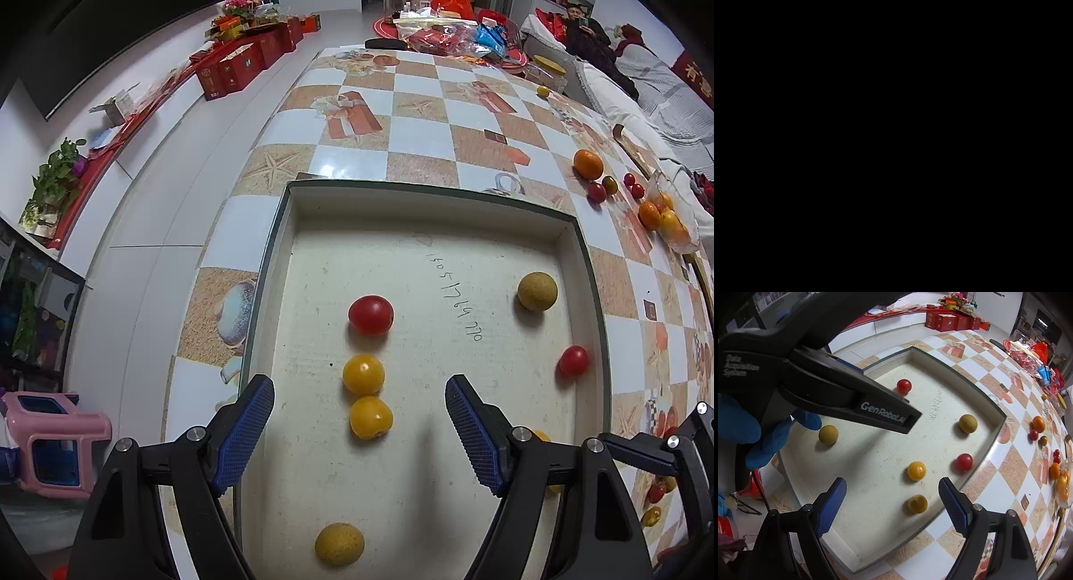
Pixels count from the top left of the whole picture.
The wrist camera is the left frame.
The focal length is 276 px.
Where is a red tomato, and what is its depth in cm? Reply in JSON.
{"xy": [370, 314], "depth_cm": 14.2}
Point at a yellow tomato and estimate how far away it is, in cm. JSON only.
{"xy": [362, 374], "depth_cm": 13.3}
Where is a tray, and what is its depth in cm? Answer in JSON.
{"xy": [425, 197], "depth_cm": 16.3}
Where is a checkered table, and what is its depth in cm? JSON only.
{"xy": [419, 126], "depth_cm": 23.2}
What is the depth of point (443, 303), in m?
0.162
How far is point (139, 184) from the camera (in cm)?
100.5
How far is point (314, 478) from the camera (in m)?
0.130
